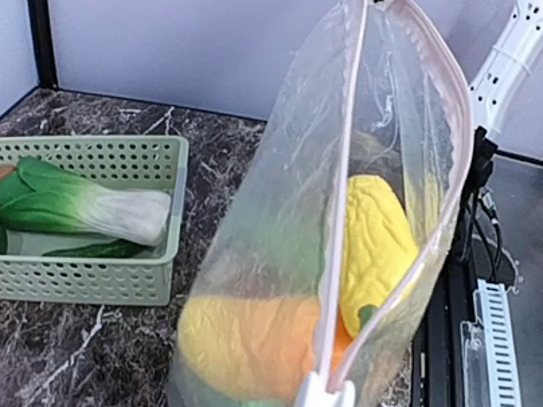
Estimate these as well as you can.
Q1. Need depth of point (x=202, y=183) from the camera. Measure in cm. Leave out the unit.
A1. 63.4

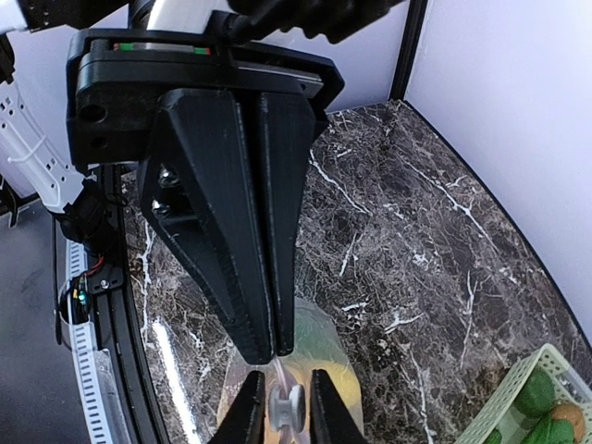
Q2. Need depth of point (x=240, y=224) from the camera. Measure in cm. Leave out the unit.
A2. 8.1

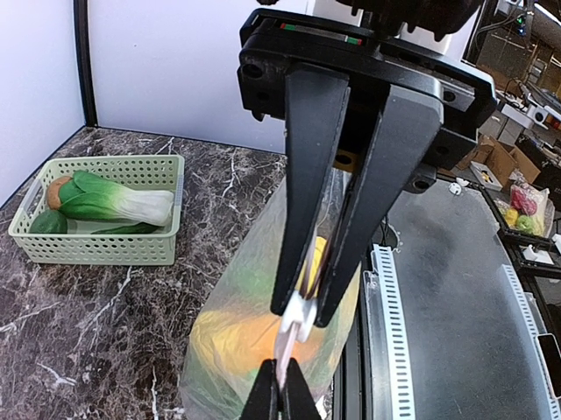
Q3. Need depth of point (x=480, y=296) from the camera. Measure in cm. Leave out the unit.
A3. 50.2

